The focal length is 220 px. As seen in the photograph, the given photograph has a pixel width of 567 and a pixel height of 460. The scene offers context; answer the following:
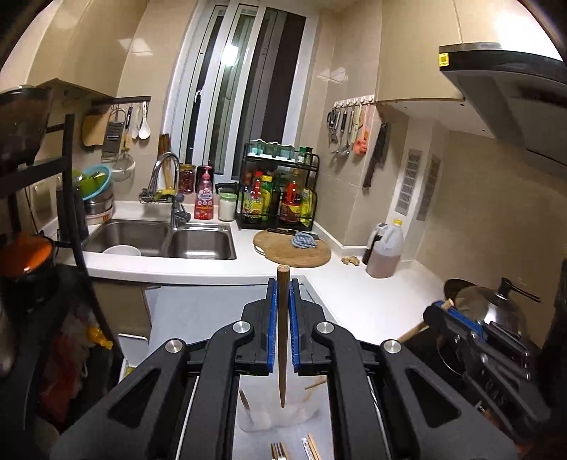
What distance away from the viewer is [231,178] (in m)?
1.24

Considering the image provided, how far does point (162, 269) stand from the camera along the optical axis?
639 mm

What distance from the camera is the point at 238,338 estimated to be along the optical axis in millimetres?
69

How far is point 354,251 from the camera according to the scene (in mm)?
957

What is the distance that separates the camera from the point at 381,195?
0.90 meters

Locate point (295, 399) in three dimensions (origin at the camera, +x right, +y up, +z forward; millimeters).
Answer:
(25, -369, 368)

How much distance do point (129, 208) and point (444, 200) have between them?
1.61 metres

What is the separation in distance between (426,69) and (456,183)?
0.51 metres

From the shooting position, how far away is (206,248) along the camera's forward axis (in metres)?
1.05

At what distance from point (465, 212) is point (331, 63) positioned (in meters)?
1.11

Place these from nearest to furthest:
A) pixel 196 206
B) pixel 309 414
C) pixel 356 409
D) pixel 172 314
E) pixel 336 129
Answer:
pixel 356 409, pixel 309 414, pixel 172 314, pixel 336 129, pixel 196 206

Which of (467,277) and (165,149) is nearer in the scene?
(467,277)

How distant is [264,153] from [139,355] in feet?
3.73

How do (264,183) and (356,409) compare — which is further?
(264,183)

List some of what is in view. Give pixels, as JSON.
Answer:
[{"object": "steel double sink", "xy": [159, 239]}]

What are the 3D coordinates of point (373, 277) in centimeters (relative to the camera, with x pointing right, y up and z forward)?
(37.5, -19.8, 84.7)

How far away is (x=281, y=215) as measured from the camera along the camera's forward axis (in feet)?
3.78

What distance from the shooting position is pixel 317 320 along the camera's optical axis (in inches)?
3.33
